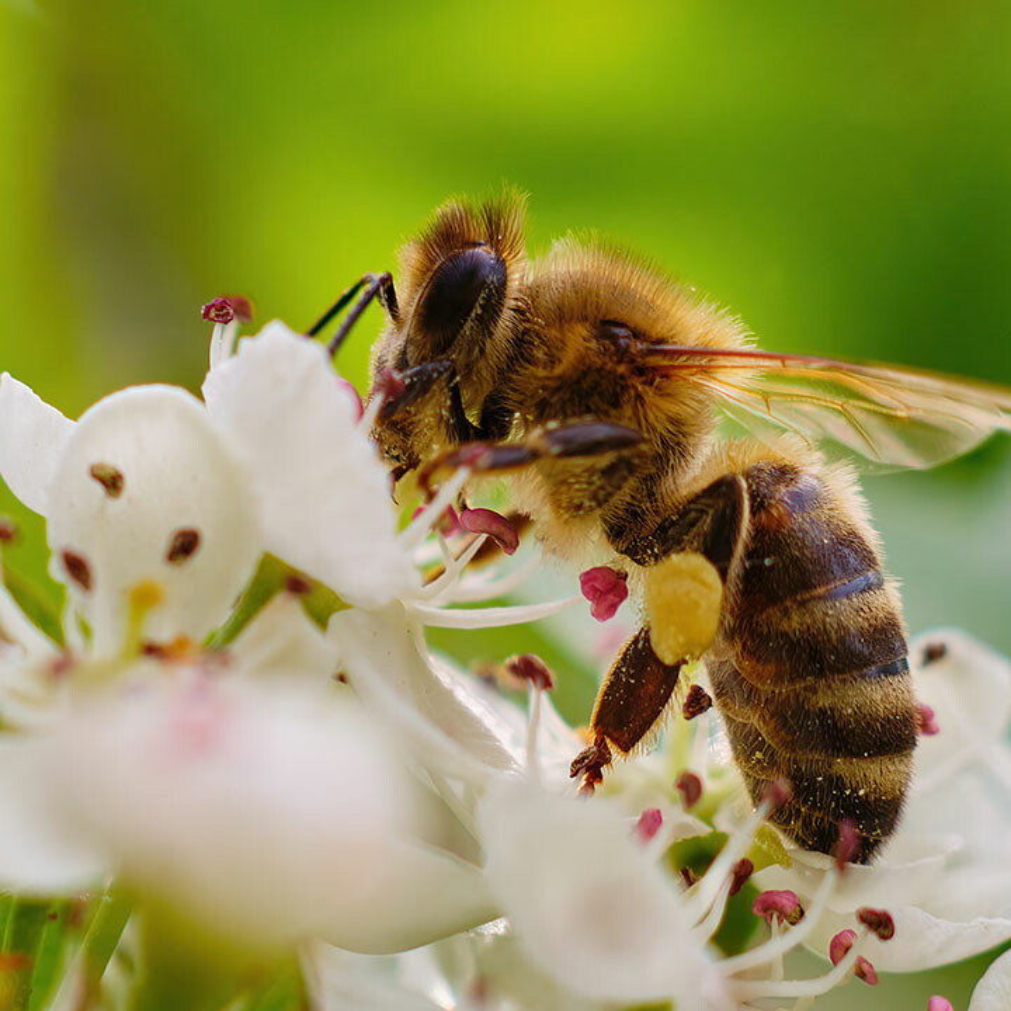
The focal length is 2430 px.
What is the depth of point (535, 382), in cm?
4.9
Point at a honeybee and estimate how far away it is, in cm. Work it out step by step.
Position in the image: (681, 493)
Opposite edges: (434, 218), (912, 757)
Apparent size = sqrt((912 - 434)^2 + (757 - 218)^2) = 720 px
Real size ≈ 1.5 cm
Distance from the camera = focal length * real size / apparent size = 2430 * 1.5 / 720 = 5.1 cm
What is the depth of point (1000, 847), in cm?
5.3
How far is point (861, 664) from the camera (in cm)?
4.9
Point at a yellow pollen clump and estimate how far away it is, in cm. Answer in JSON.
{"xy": [683, 605], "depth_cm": 4.8}
